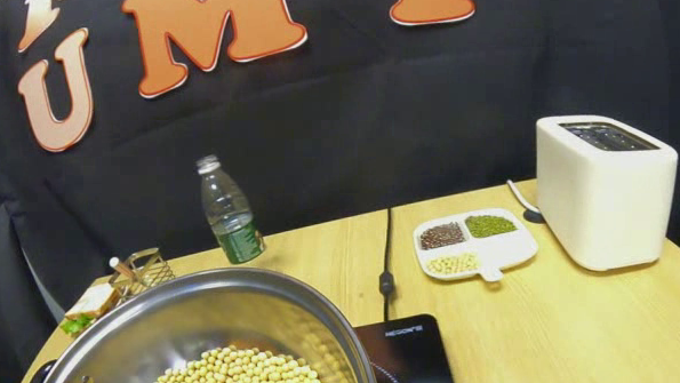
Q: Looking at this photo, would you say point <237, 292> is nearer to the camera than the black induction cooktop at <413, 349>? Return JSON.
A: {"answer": true}
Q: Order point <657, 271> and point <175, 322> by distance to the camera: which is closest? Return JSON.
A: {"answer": "point <175, 322>"}
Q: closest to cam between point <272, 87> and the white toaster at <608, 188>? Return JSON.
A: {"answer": "white toaster at <608, 188>"}
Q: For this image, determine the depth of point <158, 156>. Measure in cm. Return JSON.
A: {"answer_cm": 71.7}
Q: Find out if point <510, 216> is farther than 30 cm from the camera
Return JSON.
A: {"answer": true}
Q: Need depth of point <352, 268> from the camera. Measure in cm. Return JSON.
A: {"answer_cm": 50.2}
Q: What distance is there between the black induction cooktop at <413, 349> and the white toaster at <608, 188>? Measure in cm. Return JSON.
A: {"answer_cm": 25.3}
